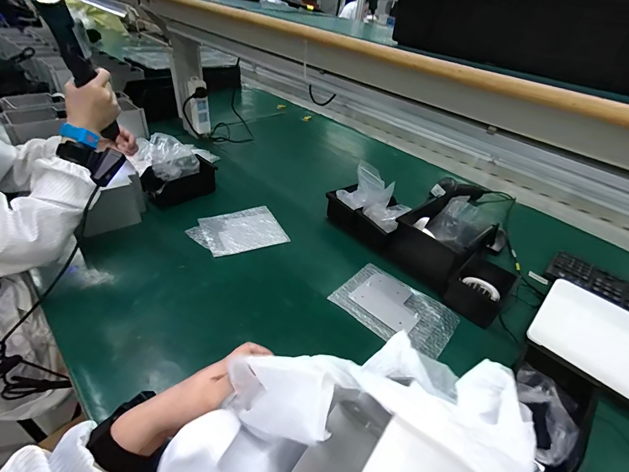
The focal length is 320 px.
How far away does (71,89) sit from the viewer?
0.577 metres

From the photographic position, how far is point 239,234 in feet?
2.561

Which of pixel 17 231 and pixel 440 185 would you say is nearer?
pixel 17 231

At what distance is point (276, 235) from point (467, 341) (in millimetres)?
469

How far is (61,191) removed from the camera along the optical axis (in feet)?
1.818

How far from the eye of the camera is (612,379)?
22.17 inches

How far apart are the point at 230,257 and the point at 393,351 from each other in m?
0.456

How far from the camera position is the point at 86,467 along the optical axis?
0.976 feet

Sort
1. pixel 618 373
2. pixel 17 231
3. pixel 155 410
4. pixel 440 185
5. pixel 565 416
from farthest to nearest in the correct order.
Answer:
pixel 440 185
pixel 618 373
pixel 17 231
pixel 565 416
pixel 155 410

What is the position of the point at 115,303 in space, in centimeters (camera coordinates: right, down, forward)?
(-37.4, 12.6, 61.0)

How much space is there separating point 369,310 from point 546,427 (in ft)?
1.010

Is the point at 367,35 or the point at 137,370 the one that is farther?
the point at 367,35

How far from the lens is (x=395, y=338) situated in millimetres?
392

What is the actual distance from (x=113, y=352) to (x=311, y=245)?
1.434ft

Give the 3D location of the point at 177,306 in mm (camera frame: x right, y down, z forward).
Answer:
(-258, 134, 612)

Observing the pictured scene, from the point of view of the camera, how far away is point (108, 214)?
0.728 m

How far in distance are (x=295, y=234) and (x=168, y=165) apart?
372 millimetres

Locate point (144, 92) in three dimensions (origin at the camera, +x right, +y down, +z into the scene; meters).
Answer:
(-0.617, -0.523, 1.177)

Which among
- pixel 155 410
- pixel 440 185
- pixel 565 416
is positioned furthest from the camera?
pixel 440 185

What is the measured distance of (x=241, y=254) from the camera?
0.734m

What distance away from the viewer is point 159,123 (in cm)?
129.2

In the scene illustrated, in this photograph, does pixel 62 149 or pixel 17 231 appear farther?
pixel 62 149

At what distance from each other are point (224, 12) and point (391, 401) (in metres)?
0.702
